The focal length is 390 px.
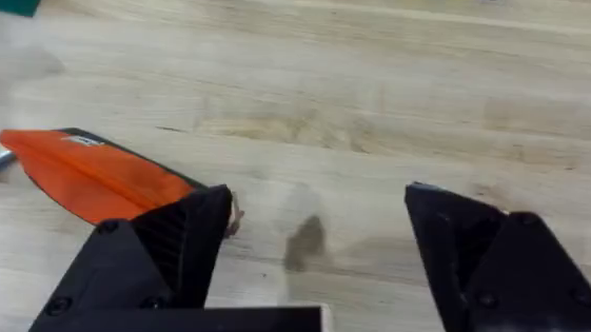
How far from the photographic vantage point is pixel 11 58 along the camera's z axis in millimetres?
506

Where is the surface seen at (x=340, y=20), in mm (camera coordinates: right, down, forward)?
(57, -182, 479)

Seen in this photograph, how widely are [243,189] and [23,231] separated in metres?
0.252

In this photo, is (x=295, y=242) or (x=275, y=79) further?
(x=275, y=79)

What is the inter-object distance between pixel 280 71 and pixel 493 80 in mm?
252

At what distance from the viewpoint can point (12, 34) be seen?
1.690 ft

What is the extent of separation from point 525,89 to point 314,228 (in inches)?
11.55

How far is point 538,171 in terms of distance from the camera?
0.411 meters

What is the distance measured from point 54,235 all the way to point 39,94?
178 mm

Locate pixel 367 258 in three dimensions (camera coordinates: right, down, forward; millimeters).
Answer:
(76, 99, 407)

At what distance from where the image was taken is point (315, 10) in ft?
1.592

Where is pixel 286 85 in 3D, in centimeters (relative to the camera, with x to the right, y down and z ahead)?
(-1.1, -9.6, 46.3)

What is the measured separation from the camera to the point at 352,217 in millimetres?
419

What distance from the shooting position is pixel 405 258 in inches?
15.87

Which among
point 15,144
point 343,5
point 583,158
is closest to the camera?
point 15,144

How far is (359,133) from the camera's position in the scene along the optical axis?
0.441 metres

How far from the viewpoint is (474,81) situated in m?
0.443

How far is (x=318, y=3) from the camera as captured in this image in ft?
1.598

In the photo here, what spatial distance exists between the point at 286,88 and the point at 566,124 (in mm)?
324

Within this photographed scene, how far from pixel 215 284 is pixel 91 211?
145 mm

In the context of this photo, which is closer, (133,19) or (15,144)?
(15,144)

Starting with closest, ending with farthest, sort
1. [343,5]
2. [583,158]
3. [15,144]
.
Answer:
[15,144]
[583,158]
[343,5]
